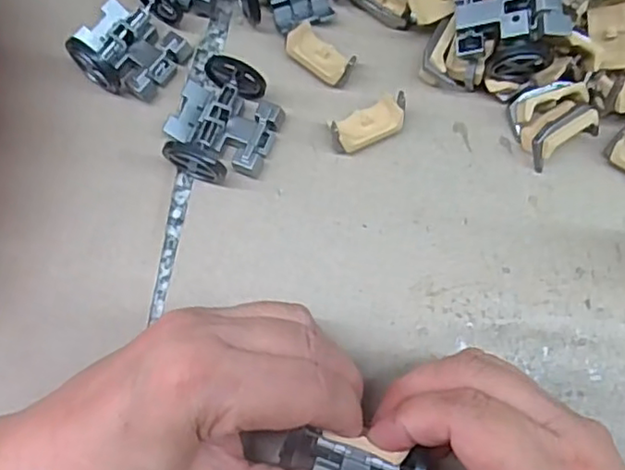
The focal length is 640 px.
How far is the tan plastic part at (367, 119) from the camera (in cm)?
28.1
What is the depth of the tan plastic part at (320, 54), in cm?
29.1
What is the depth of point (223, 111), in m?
0.269
